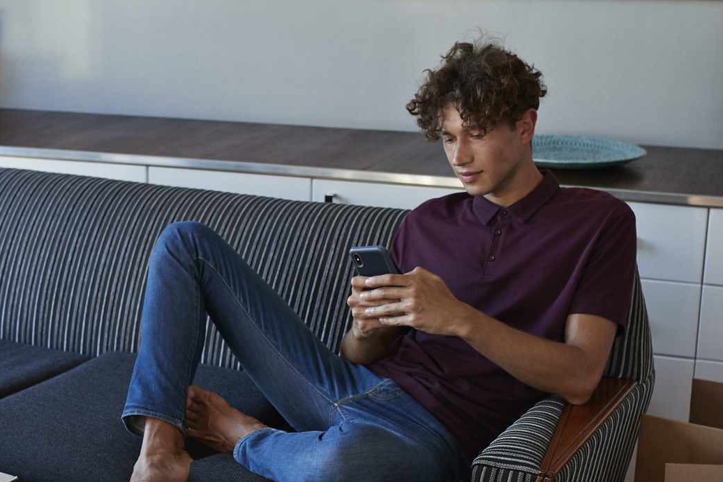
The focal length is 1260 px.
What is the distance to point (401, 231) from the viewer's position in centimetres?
244

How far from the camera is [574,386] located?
214 centimetres

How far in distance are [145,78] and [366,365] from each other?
5.98ft

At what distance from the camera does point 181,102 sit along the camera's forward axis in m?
3.85

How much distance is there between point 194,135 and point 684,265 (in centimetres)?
140

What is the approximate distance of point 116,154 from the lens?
3.28 m

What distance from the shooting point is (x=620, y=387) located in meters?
2.31

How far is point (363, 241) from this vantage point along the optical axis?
2.61 m

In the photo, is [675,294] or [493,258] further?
[675,294]

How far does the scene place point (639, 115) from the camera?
135 inches

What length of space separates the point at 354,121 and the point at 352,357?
4.77 ft

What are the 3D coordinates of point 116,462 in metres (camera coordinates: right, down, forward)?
(-0.43, 0.39, 2.16)

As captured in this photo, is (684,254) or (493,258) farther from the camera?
(684,254)

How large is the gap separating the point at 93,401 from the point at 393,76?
5.16ft

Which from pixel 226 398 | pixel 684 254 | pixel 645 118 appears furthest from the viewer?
pixel 645 118

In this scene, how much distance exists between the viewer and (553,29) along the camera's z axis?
3.46m

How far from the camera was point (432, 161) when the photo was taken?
318cm

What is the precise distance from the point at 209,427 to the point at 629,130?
66.4 inches

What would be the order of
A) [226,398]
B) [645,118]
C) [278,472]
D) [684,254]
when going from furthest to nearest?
[645,118] > [684,254] > [226,398] > [278,472]

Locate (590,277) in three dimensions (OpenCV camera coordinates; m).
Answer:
(0.38, 0.06, 2.17)

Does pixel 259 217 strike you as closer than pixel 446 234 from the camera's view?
No

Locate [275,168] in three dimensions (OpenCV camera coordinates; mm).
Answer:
(-216, -180, 3141)

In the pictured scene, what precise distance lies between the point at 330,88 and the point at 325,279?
3.98 ft
